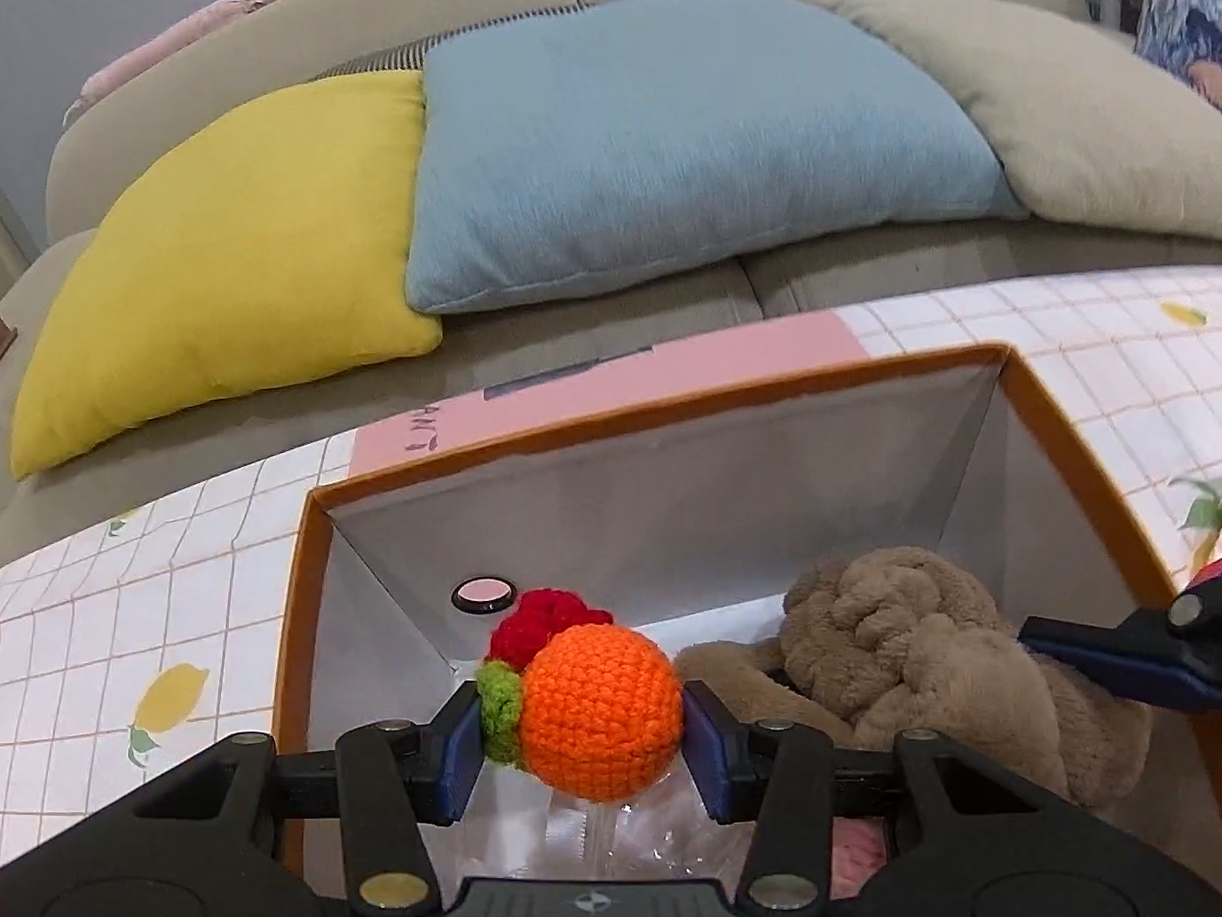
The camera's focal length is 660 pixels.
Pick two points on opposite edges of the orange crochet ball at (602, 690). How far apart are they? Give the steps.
Physical size ≈ 3.7 cm
Endpoints: (593, 799), (609, 625)
Size in the image = sqrt((609 - 593)^2 + (799 - 625)^2) = 175 px
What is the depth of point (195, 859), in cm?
5.8
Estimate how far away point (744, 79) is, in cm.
36.0
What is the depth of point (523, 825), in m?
0.222
